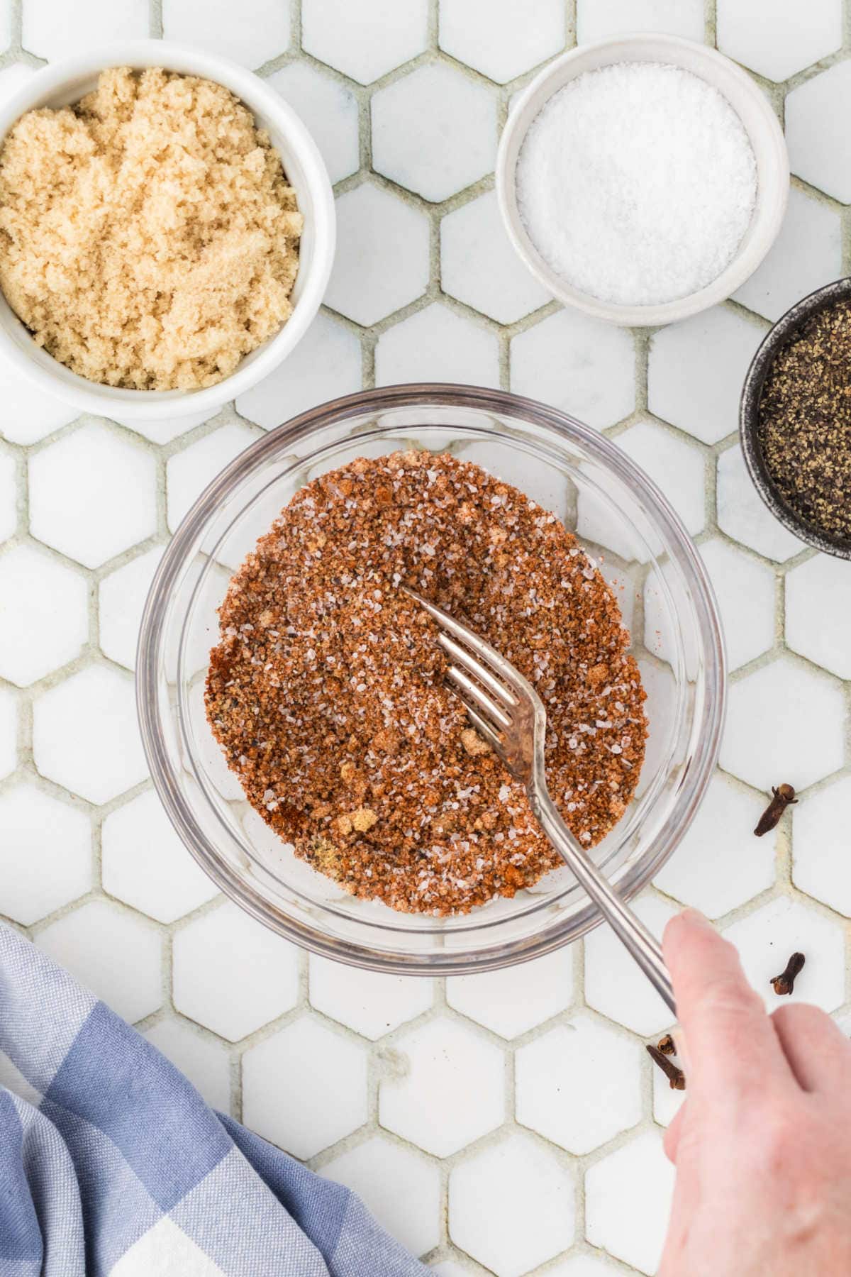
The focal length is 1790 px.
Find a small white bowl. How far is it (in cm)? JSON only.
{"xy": [749, 119], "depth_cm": 52.4}
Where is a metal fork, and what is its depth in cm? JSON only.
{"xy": [525, 759], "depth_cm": 50.9}
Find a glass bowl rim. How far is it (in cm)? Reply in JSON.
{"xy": [457, 402], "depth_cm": 52.7}
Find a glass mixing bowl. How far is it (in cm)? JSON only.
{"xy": [622, 558], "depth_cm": 54.7}
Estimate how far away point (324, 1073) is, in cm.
56.7
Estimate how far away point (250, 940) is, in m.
0.56
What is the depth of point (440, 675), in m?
0.52
